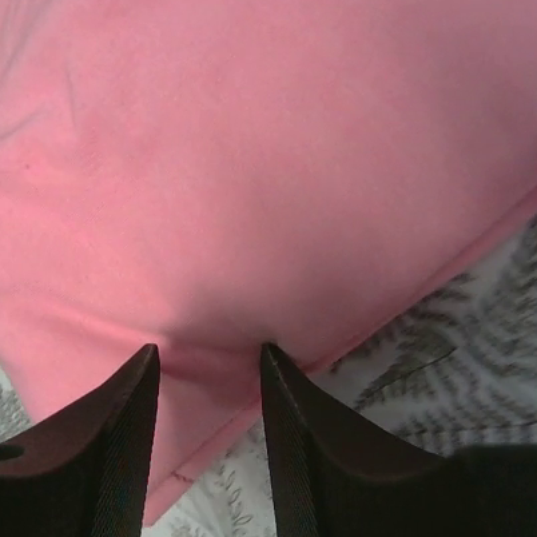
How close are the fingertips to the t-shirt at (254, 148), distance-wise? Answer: about 5.8 centimeters
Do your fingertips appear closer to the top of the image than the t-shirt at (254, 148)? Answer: no
